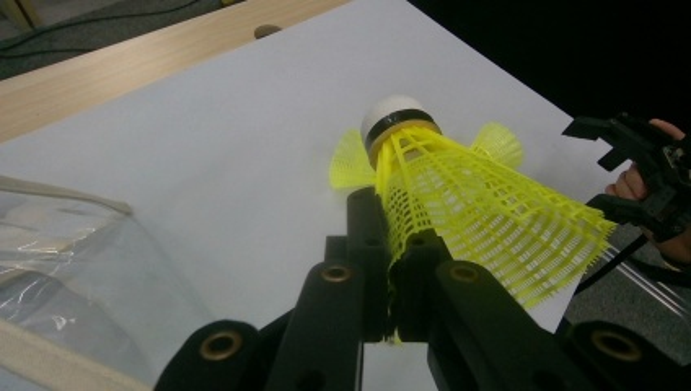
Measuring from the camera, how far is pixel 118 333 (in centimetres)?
26.7

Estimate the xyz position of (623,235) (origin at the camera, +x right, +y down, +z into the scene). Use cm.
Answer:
(107.6, 15.4, 136.1)

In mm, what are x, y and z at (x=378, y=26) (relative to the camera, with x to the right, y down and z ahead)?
(52, -266, 555)

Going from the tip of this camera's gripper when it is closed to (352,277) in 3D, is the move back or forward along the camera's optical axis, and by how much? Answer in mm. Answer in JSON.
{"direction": "back", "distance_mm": 44}

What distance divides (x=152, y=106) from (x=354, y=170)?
0.759 ft

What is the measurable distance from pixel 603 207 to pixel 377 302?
31.2cm

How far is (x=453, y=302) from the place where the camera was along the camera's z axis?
62mm

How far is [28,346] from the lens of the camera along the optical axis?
0.10 m

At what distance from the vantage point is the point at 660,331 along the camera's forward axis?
3.990 feet

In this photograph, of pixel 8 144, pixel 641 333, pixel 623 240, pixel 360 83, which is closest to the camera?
pixel 8 144

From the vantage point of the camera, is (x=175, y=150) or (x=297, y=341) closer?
(x=297, y=341)

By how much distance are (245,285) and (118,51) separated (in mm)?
349

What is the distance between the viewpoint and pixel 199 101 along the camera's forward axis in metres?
0.40

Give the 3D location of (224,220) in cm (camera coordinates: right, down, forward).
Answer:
(-11.7, 2.4, 33.8)

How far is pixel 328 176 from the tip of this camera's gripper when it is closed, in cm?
28.0

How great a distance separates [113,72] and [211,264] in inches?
11.11

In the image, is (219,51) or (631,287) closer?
(219,51)

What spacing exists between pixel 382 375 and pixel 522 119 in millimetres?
411

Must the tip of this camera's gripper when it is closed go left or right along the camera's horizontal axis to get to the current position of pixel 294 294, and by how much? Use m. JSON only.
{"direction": "left", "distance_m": 0.056}

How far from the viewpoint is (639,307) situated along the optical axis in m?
1.25

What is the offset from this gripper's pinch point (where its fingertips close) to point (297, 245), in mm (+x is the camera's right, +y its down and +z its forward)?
(-57, 40, 229)

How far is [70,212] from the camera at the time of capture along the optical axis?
0.992 ft

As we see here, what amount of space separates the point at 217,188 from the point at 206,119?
3.52 inches

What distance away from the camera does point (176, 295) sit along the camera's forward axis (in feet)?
0.96

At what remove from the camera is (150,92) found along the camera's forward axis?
39.3 centimetres

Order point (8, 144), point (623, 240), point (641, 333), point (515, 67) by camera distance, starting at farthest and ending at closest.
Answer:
point (623, 240) > point (641, 333) > point (515, 67) > point (8, 144)

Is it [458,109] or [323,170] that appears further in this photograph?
[458,109]
